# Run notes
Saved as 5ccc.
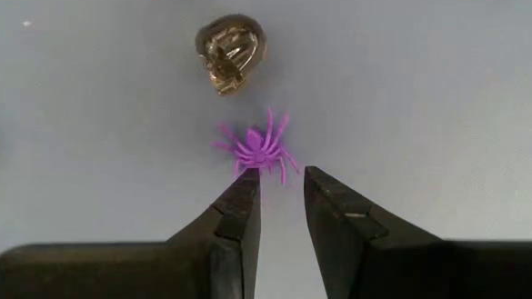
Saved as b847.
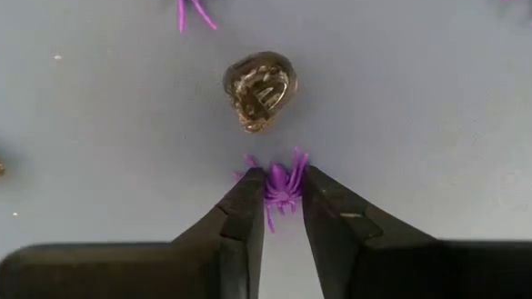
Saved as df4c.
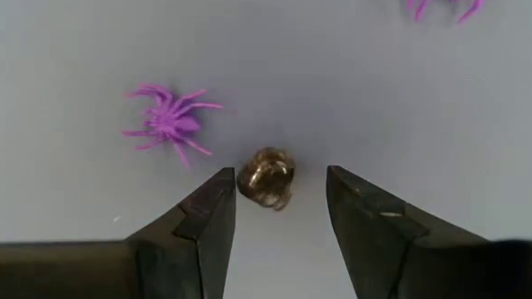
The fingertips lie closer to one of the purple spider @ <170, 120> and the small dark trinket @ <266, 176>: the small dark trinket.
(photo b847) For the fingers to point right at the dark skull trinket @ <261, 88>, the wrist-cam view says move up.
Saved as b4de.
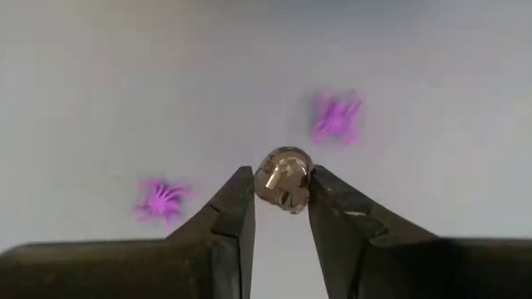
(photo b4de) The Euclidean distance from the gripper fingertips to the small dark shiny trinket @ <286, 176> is 11 mm.
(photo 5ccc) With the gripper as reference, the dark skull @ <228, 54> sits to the left.
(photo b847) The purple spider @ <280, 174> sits 11 mm from the gripper's fingertips.
